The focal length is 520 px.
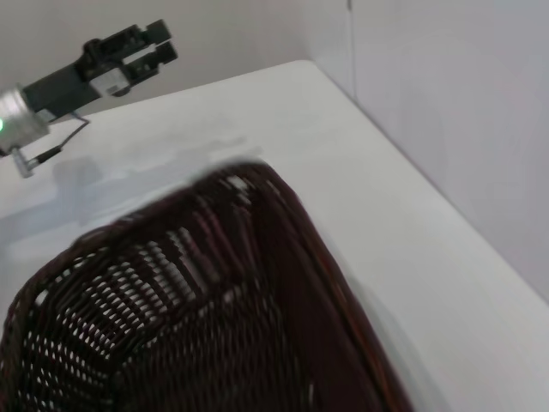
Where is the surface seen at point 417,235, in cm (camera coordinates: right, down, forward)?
(13.5, 2.8, 51.3)

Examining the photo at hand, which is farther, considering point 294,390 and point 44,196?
point 44,196

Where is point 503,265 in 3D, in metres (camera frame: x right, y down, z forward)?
(0.199, 0.052, 0.466)

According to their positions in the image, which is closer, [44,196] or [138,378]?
[138,378]

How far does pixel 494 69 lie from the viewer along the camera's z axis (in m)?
0.40

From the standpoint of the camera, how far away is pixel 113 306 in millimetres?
433

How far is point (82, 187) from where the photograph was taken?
666 millimetres

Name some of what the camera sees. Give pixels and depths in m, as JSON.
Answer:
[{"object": "basket", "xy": [198, 326], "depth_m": 0.442}]

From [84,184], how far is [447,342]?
0.48 m

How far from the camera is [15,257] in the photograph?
58.1cm

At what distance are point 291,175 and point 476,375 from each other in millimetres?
314

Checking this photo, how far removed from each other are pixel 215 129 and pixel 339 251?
307mm

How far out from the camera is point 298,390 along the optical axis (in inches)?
15.12

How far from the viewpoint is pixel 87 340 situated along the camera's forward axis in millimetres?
416

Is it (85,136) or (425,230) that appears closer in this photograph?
(425,230)

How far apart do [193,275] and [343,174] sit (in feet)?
0.76

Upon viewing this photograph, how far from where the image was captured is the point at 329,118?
27.99 inches

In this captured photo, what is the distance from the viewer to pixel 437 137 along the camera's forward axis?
0.52 metres
